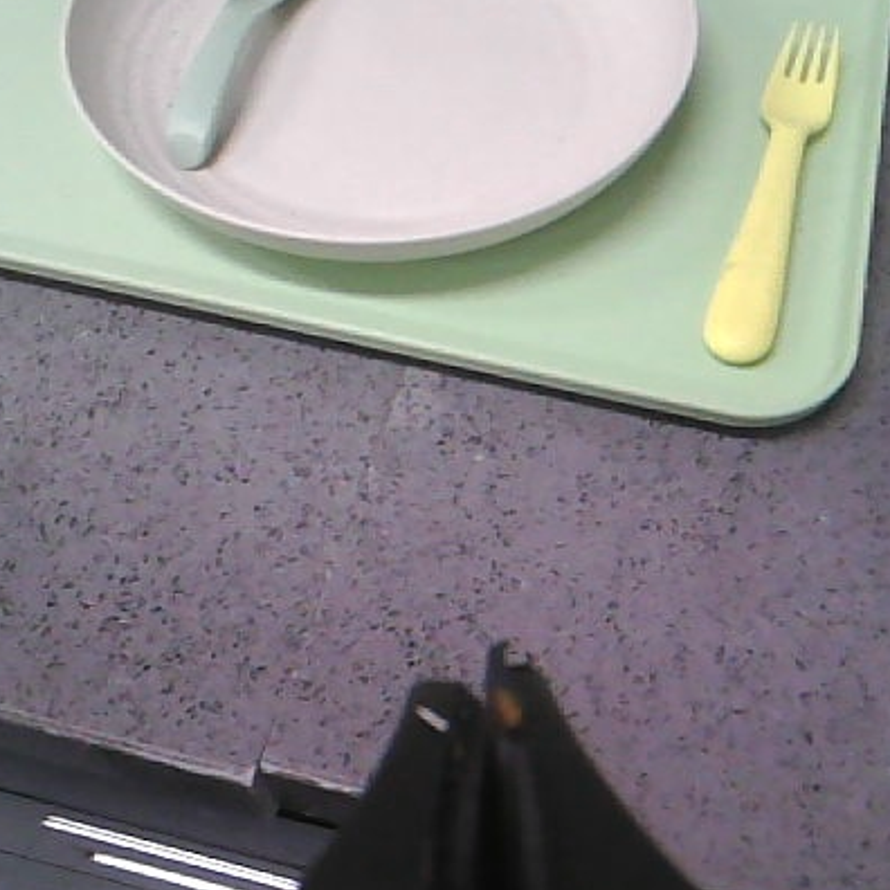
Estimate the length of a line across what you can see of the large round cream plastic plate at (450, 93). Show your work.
Real size ~ 20.2 cm
Opposite edges: (79, 103), (675, 103)
Apparent size = 675 - 79 = 596 px
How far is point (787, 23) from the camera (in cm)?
43.6
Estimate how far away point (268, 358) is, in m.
0.355
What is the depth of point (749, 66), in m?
0.424
